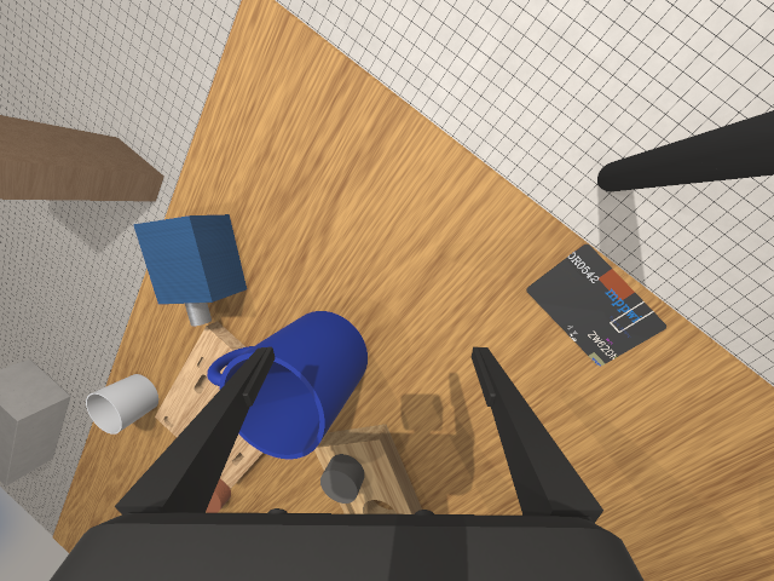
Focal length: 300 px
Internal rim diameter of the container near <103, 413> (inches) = 2
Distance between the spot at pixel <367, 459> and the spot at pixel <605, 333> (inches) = 10
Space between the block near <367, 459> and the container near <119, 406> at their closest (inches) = 10
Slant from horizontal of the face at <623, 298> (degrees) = 0
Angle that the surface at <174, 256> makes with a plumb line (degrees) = 90
